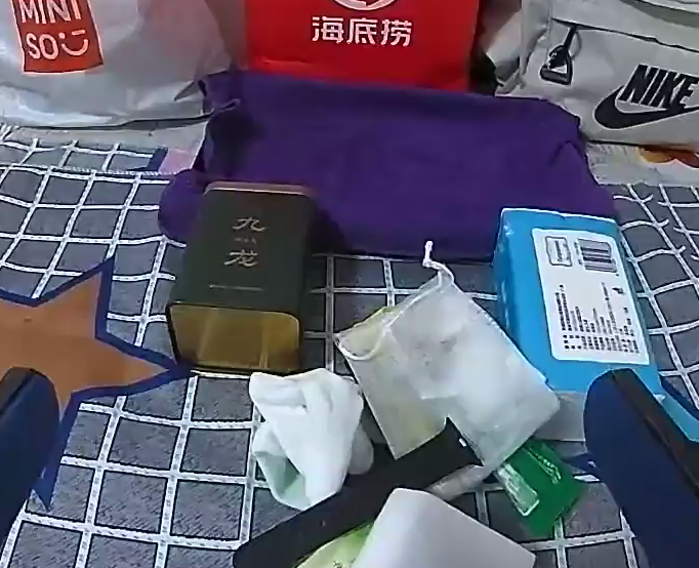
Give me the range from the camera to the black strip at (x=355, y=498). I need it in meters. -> Roughly 0.304 m.
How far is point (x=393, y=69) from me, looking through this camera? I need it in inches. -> That's 23.4 in.
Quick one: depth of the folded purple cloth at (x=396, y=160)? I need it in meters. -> Approximately 0.565 m.
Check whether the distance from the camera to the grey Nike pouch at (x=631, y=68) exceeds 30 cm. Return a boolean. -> True
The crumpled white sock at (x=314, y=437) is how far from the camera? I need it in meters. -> Looks like 0.315 m.
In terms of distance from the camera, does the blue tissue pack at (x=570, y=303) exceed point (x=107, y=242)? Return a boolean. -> False
